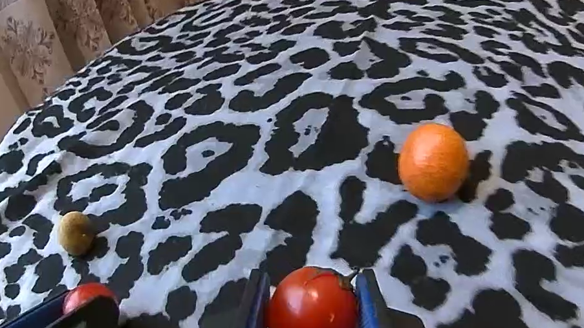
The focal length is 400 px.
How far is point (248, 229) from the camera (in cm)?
21.8
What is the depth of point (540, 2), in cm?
35.0
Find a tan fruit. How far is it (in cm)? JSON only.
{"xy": [76, 233], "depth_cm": 21.9}
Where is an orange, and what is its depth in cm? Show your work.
Pixel: (433, 162)
Endpoints: (416, 196), (451, 127)
Span in the image = √((451 - 416)² + (196 - 127)²) = 77 px
True span ≈ 3.9 cm
Distance from the camera = focal length · true span / span in the image = 400 · 3.9 / 77 = 20.3 cm
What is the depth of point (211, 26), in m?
0.44
